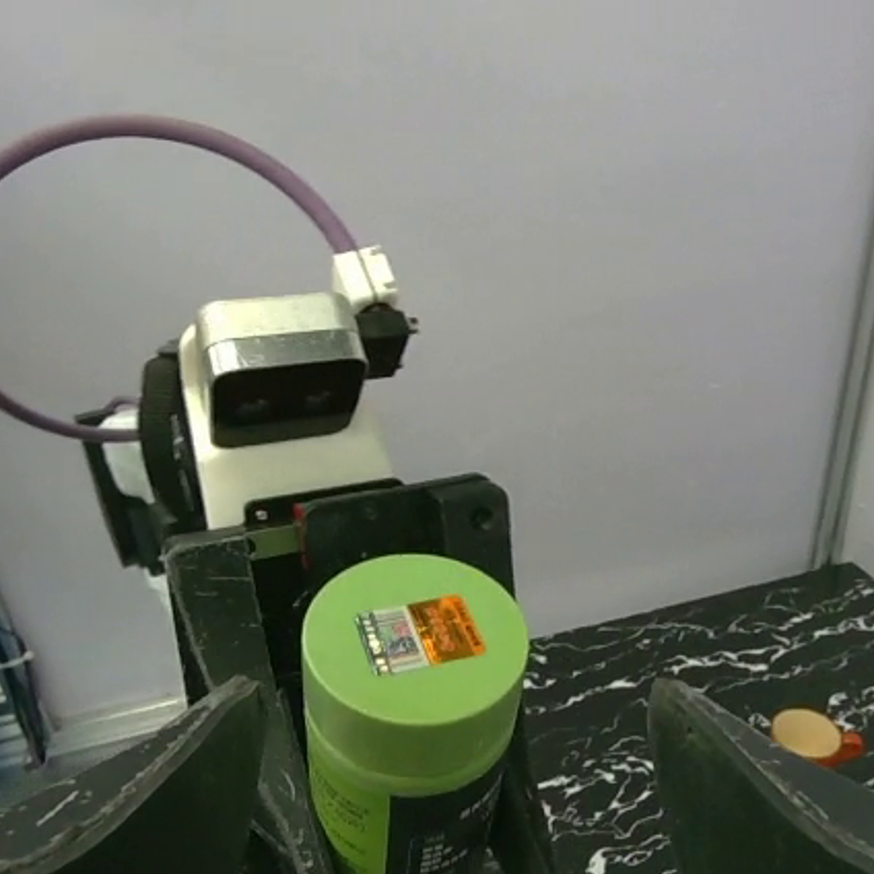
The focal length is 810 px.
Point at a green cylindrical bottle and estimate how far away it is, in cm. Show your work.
Pixel: (413, 640)
Edge pixels: (308, 751), (503, 751)
Size in pixels = 503 - 308 = 195 px
Real size ≈ 4.2 cm
Distance = focal length · real size / size in pixels = 810 · 4.2 / 195 = 17.4 cm
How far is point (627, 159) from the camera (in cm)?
79.0
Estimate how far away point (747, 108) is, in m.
0.80
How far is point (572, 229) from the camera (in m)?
0.81
